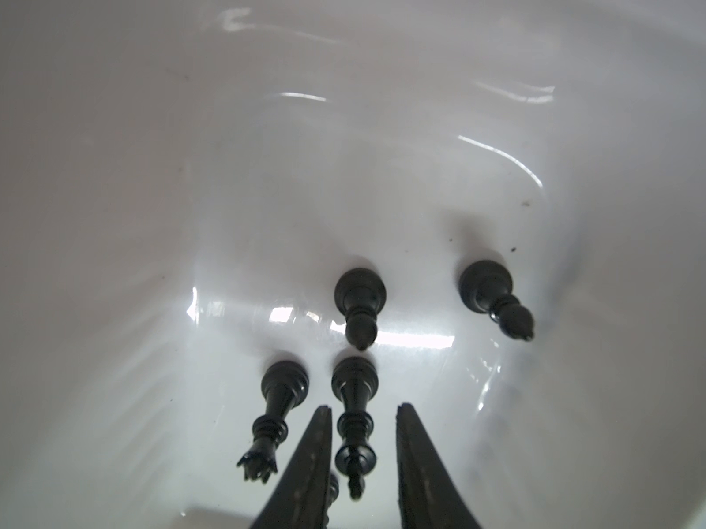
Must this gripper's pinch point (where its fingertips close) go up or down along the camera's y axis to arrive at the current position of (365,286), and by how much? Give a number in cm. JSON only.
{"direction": "up", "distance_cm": 4.1}

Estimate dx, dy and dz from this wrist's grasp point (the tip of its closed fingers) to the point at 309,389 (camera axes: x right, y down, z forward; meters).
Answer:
(-0.023, 0.004, 0.040)

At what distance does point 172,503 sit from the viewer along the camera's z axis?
0.16 m

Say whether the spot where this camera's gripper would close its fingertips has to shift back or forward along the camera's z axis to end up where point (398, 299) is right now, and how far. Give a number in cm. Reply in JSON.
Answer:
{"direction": "forward", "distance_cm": 2.3}

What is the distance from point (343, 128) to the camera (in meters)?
0.10

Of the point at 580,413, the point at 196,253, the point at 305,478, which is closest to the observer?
the point at 305,478

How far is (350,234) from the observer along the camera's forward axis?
4.38 inches

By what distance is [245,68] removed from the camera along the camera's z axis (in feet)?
0.31

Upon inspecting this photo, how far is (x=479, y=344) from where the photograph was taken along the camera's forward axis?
12.3 cm

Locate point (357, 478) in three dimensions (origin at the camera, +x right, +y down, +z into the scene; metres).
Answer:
(0.002, 0.060, 0.091)

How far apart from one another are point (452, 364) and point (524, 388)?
29mm

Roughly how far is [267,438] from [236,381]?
0.04 metres

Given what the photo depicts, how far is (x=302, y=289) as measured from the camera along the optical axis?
0.392 ft

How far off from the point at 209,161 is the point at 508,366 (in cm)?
13.7

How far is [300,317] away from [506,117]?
102 mm

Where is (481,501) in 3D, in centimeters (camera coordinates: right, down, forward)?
(5.8, 10.0, 13.5)

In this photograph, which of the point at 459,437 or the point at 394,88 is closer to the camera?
the point at 394,88

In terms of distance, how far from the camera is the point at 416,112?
0.10 metres

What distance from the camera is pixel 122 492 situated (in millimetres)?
125

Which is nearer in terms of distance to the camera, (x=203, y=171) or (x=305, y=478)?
(x=305, y=478)

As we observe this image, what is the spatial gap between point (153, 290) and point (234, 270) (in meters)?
0.03

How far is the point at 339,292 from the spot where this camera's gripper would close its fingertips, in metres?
0.04

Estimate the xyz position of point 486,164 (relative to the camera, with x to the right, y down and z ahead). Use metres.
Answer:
(0.046, -0.033, 0.100)

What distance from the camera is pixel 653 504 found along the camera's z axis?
7.2 cm

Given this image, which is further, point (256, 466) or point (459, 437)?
point (459, 437)

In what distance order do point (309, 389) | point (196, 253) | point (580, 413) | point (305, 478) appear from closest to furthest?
1. point (305, 478)
2. point (580, 413)
3. point (196, 253)
4. point (309, 389)

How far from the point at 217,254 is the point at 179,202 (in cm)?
2.1
